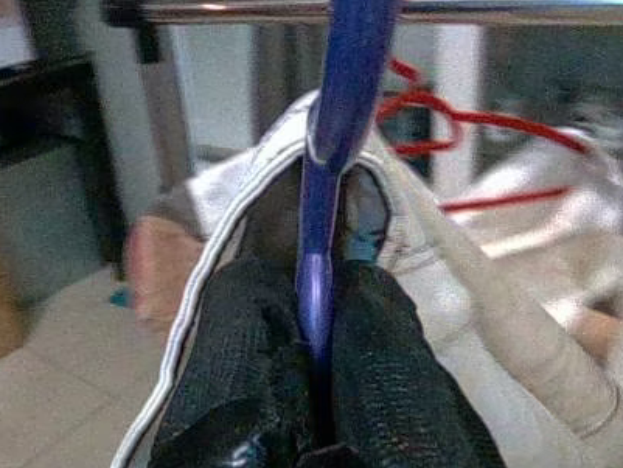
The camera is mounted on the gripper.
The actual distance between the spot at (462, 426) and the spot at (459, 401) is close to 0.004 m.
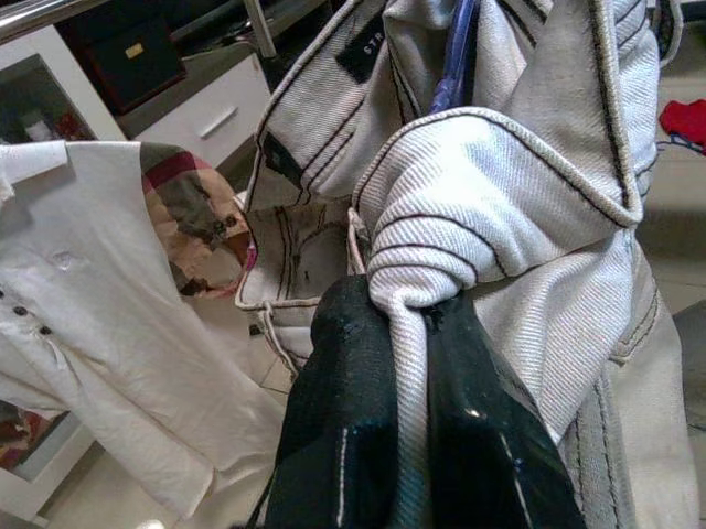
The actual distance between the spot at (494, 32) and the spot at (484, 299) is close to 0.076 m.
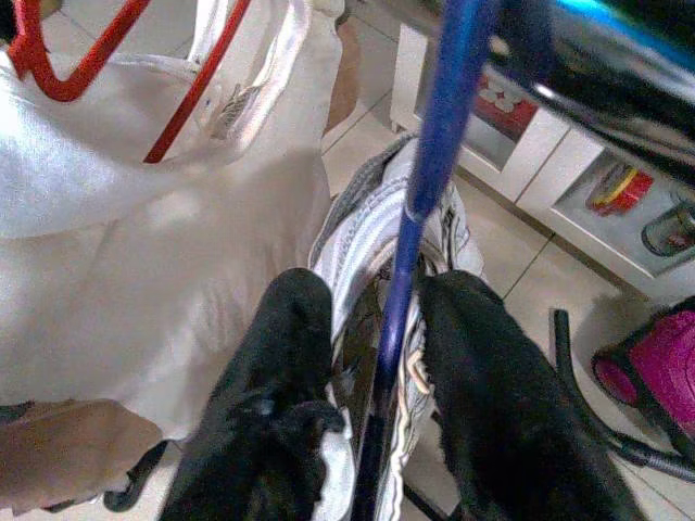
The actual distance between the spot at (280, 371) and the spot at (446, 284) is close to 0.039 m.
